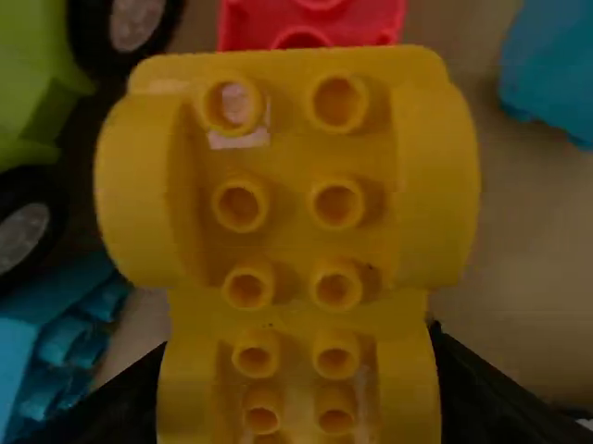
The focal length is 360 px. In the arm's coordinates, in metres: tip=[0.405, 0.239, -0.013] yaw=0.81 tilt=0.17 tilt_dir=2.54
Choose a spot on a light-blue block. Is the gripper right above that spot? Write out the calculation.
Light-blue block: at (46, 343)
Spot straight below the gripper: (306, 356)
Offset right in the image: about -0.053 m
Offset up in the image: about 0.015 m
Image right, in the arm's axes = (cos(yaw), sin(yaw)) = (cos(0.81), sin(0.81)) = (0.689, 0.724)
Image up, in the arm's axes = (-sin(yaw), cos(yaw)) = (-0.724, 0.689)
Move = offset right * image right + offset up * image up = -0.053 * (0.689, 0.724) + 0.015 * (-0.724, 0.689) = (-0.047, -0.028) m
Goal = tip + move = (0.405, 0.239) + (-0.047, -0.028) = (0.358, 0.211) m
Length of the move = sqrt((-0.047)^2 + (-0.028)^2) = 0.055 m
Lined up (within 0.02 m)? 0.055 >= 0.02, so no
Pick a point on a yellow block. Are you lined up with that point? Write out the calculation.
Yellow block: at (288, 185)
Spot straight below the gripper: (306, 356)
Offset right in the image: about -0.002 m
Offset up in the image: about 0.049 m
Image right, in the arm's axes = (cos(yaw), sin(yaw)) = (cos(0.81), sin(0.81)) = (0.689, 0.724)
Image up, in the arm's axes = (-sin(yaw), cos(yaw)) = (-0.724, 0.689)
Move = offset right * image right + offset up * image up = -0.002 * (0.689, 0.724) + 0.049 * (-0.724, 0.689) = (-0.037, 0.032) m
Goal = tip + move = (0.405, 0.239) + (-0.037, 0.032) = (0.368, 0.271) m
Length of the move = sqrt((-0.037)^2 + 0.032^2) = 0.049 m
Lined up (within 0.02 m)? 0.049 >= 0.02, so no
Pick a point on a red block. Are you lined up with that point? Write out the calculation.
Red block: at (310, 18)
Spot straight below the gripper: (306, 356)
Offset right in the image: about 0.001 m
Offset up in the image: about 0.077 m
Image right, in the arm's axes = (cos(yaw), sin(yaw)) = (cos(0.81), sin(0.81)) = (0.689, 0.724)
Image up, in the arm's axes = (-sin(yaw), cos(yaw)) = (-0.724, 0.689)
Move = offset right * image right + offset up * image up = 0.001 * (0.689, 0.724) + 0.077 * (-0.724, 0.689) = (-0.055, 0.054) m
Goal = tip + move = (0.405, 0.239) + (-0.055, 0.054) = (0.350, 0.293) m
Length of the move = sqrt((-0.055)^2 + 0.054^2) = 0.077 m
Lined up (within 0.02 m)? 0.077 >= 0.02, so no
